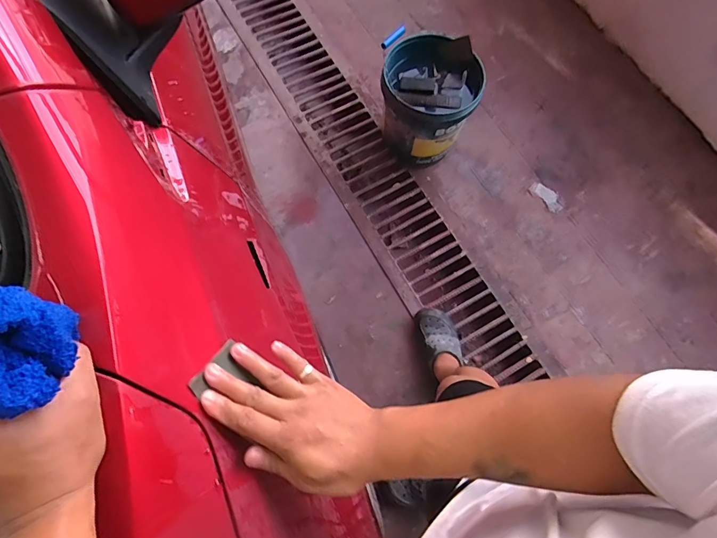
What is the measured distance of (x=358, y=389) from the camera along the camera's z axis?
131.6 centimetres

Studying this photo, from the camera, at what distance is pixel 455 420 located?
1.222 ft

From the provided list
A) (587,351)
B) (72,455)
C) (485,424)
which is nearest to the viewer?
(72,455)

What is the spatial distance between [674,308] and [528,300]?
53.1cm

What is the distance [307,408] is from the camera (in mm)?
396

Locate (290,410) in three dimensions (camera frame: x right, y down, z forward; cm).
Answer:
(-6.5, 13.5, 39.2)

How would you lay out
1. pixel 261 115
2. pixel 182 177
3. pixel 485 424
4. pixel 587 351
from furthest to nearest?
pixel 261 115
pixel 587 351
pixel 182 177
pixel 485 424

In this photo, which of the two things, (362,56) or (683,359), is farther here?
(362,56)

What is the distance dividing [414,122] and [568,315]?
825 millimetres

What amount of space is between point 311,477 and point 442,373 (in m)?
0.90

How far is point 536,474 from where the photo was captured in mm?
337

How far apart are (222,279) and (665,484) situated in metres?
0.42

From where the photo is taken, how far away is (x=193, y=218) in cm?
46.4

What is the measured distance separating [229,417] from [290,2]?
207.9cm

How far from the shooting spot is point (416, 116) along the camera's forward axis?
129.3 cm

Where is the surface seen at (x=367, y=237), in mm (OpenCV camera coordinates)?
(31, -111, 1451)

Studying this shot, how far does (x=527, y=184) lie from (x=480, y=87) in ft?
1.41

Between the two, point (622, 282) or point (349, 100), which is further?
point (349, 100)

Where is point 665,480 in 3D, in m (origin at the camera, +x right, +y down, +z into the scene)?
(0.201, 0.139, 0.271)

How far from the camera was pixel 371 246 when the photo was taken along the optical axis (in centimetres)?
144.5

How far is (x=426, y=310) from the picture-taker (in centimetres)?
130.0

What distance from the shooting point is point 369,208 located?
1592 mm

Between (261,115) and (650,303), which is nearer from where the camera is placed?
(650,303)
